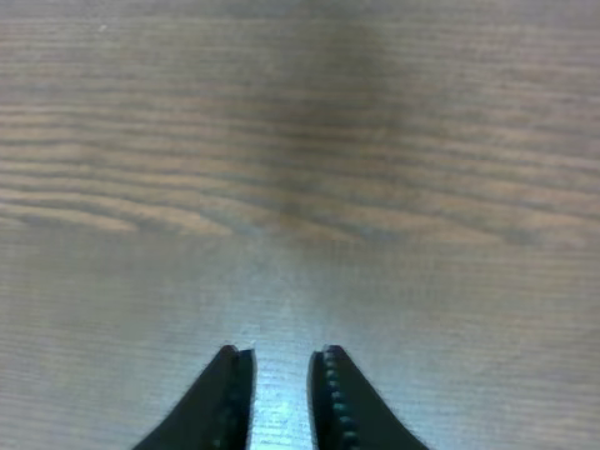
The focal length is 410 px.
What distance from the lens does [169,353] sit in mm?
242

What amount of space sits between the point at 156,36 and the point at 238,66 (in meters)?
0.059

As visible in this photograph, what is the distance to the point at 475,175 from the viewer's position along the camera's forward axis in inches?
9.65

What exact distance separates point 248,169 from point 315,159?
42 mm

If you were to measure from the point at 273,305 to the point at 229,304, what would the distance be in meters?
0.026

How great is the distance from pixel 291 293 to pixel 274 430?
8.0 centimetres

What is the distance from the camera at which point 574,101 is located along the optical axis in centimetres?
24.7

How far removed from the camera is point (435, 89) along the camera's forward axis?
0.825 feet

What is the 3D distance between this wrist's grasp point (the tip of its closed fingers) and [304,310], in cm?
14.7

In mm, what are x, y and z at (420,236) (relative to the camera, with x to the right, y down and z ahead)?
(71, 7, 243)

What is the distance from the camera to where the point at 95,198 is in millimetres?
253

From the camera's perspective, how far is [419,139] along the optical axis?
249 millimetres

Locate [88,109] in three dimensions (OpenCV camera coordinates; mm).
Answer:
(-139, -76, 259)

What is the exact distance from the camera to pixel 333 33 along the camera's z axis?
25.8cm

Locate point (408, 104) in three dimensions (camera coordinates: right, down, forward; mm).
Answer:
(66, -74, 251)

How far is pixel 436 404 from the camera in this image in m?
0.233

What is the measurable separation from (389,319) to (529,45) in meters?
0.187

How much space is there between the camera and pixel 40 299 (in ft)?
0.814

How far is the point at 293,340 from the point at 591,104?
0.226m

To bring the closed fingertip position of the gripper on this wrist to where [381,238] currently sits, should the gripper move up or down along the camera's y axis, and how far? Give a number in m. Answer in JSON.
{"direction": "up", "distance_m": 0.026}

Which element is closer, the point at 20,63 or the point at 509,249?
the point at 509,249

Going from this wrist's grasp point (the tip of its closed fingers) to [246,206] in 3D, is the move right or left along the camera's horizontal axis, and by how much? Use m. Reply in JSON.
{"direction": "left", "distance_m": 0.028}

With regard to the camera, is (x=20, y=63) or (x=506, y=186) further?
(x=20, y=63)

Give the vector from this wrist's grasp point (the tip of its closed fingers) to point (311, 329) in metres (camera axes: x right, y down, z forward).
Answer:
(0.012, 0.028, 0.145)
